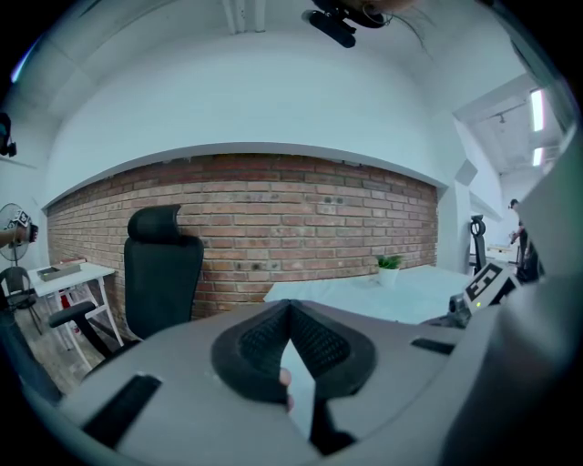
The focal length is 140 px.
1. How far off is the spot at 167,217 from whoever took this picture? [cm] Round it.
In this image, the depth of the spot at 167,217 is roughly 45 cm.
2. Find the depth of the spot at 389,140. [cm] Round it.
From the viewpoint of this photo, the spot at 389,140 is 62 cm away.
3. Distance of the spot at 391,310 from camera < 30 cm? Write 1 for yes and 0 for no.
0
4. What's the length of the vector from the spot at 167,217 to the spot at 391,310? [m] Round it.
The distance from the spot at 167,217 to the spot at 391,310 is 0.93 m.
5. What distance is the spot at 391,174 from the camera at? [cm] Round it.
From the viewpoint of this photo, the spot at 391,174 is 78 cm away.
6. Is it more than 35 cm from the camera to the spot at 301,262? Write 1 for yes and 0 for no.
1
